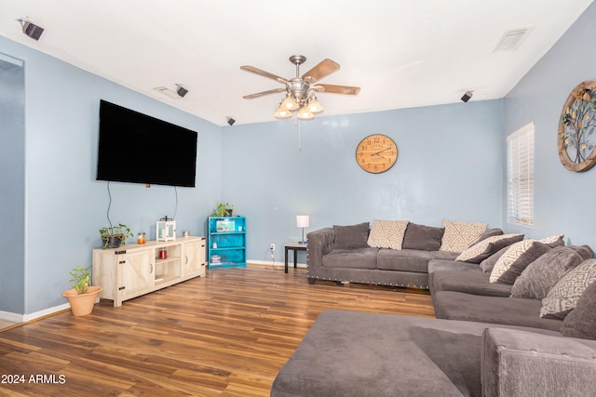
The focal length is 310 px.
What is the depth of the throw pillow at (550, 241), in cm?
255.7
